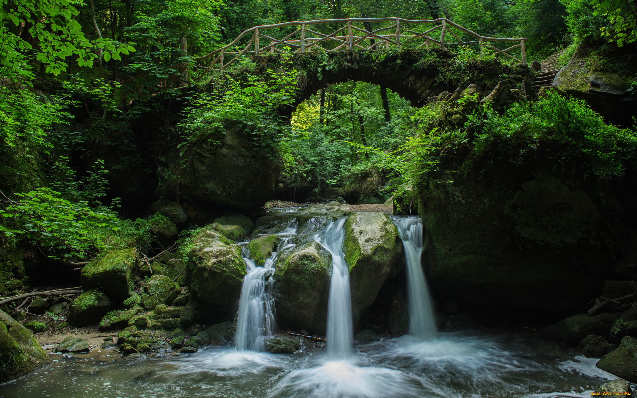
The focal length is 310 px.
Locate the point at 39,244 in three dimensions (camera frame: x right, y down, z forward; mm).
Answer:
(-6214, 1022, 6855)

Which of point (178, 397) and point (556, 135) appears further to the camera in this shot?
point (556, 135)

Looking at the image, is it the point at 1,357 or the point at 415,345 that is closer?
the point at 1,357

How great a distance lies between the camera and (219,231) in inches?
308

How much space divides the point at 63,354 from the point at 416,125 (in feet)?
33.2

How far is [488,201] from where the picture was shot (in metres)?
5.88

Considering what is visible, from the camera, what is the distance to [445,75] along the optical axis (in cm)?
1057

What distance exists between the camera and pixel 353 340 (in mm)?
5801

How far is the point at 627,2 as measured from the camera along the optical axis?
18.5 ft

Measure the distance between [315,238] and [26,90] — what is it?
7103 millimetres

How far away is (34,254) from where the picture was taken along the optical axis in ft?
22.4

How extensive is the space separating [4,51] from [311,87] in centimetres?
866

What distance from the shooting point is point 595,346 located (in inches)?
193

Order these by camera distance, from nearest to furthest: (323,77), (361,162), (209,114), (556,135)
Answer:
(556,135), (209,114), (323,77), (361,162)

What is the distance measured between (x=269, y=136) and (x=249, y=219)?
8.81 ft

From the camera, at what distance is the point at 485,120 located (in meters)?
5.71

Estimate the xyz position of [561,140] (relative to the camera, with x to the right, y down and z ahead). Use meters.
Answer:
(4.20, -1.02, 5.31)

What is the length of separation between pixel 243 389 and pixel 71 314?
4209 millimetres

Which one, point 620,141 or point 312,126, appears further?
point 312,126

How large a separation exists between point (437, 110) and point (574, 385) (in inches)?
207

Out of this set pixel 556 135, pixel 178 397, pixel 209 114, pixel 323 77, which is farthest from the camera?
pixel 323 77

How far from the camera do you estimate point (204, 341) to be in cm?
564

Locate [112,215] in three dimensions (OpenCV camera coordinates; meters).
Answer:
(-4.32, 0.34, 6.43)
